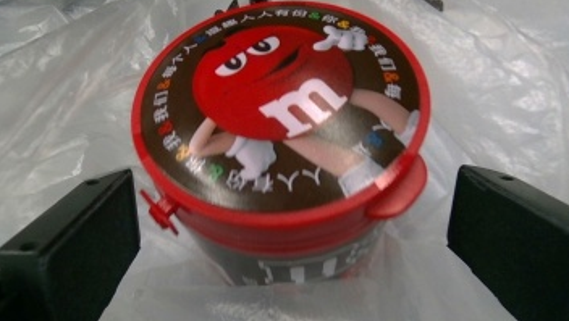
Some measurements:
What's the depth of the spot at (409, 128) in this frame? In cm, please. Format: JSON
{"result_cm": 6.8}
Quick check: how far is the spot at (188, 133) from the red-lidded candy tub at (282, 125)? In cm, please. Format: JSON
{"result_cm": 1.9}
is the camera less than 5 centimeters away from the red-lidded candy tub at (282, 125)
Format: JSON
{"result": false}
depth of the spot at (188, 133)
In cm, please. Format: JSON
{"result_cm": 7.0}
